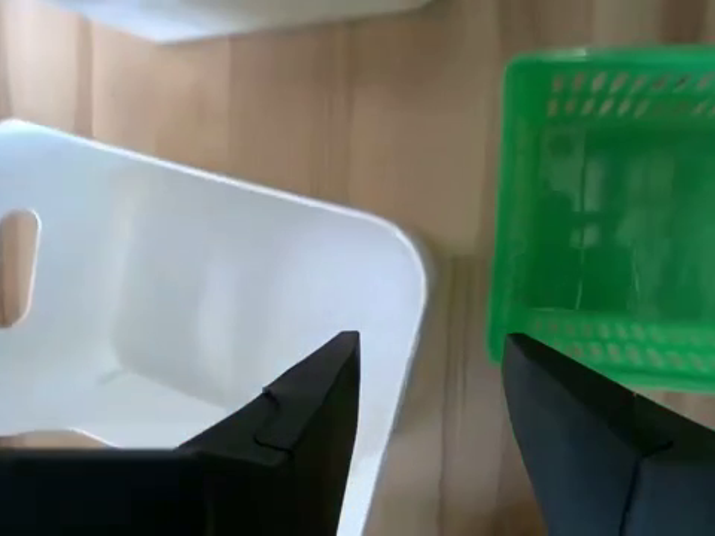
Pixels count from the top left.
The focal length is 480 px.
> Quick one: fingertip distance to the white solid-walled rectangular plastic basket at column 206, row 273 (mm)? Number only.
198
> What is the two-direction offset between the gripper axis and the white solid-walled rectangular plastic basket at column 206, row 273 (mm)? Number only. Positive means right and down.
-117, 37
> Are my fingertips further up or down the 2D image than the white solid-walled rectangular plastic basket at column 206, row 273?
down
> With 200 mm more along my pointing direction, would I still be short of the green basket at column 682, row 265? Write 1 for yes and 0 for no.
0
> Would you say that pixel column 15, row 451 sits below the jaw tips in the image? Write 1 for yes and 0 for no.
1
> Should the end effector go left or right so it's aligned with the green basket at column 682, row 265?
right
